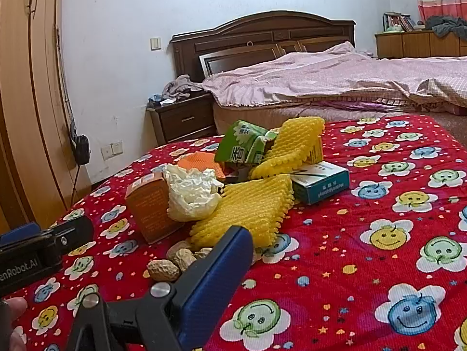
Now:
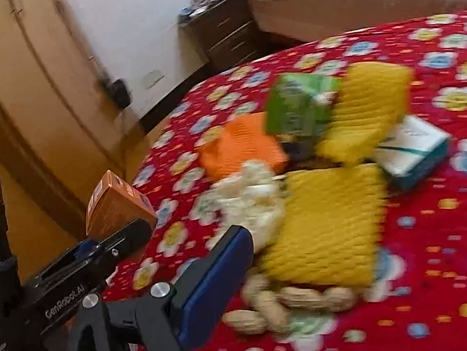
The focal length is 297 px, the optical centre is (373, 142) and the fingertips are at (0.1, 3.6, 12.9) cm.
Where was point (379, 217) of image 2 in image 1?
[285, 209]
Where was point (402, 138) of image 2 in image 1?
[314, 170]
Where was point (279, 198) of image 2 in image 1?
[216, 192]
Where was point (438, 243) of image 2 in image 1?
[329, 232]
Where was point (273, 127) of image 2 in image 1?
[223, 156]
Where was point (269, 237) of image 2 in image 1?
[201, 214]
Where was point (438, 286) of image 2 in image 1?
[325, 254]
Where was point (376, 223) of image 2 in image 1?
[282, 211]
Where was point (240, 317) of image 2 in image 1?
[159, 262]
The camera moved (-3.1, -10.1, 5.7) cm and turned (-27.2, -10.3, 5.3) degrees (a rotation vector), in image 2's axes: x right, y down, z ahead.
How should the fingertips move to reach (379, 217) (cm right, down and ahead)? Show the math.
Match in image 1: (285, 209)
Lens distortion: small
With the camera's turn undone = (285, 209) rotated by (27.2, 10.3, -5.3) degrees = (341, 70)
Disparity in y = 70 - 217 = -147 px
Pixels from centre = 70 - 142 = -72 px
Depth = (focal length * move down - pixels from centre * move ahead) / disparity = (297 * (-10.1) - (-72) * 5.7) / (-147) = (-2999.7 - (-410.4)) / (-147) = -2589.3 / (-147) = 17.6 cm
Right of the camera = (x - centre x) * depth / focal length = (379 - 373) * 17.6 / 297 = 0.4 cm
Down from the camera = (y - centre y) * depth / focal length = (217 - 142) * 17.6 / 297 = 4.4 cm
From the fingertips = (right, down, depth) - fingertips = (0.4, 4.4, 17.6) - (0.1, 3.6, 12.9) = (0.3, 0.8, 4.7) cm
Would closing now pinch that exact spot? no
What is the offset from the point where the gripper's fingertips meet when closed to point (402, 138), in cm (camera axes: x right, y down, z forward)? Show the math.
Match in image 1: (314, 170)
Lens distortion: small
With the camera's turn undone = (314, 170) rotated by (27.2, 10.3, -5.3) degrees = (363, 27)
Disparity in y = 27 - 138 = -111 px
Pixels from centre = 27 - 142 = -115 px
Depth = (focal length * move down - pixels from centre * move ahead) / disparity = (297 * (-10.1) - (-115) * 5.7) / (-111) = (-2999.7 - (-655.5)) / (-111) = -2344.2 / (-111) = 21.1 cm
Right of the camera = (x - centre x) * depth / focal length = (402 - 373) * 21.1 / 297 = 2.1 cm
Down from the camera = (y - centre y) * depth / focal length = (138 - 142) * 21.1 / 297 = -0.3 cm
From the fingertips = (right, down, depth) - fingertips = (2.1, -0.3, 21.1) - (0.1, 3.6, 12.9) = (2.0, -3.9, 8.2) cm
Would closing now pinch that exact spot? no
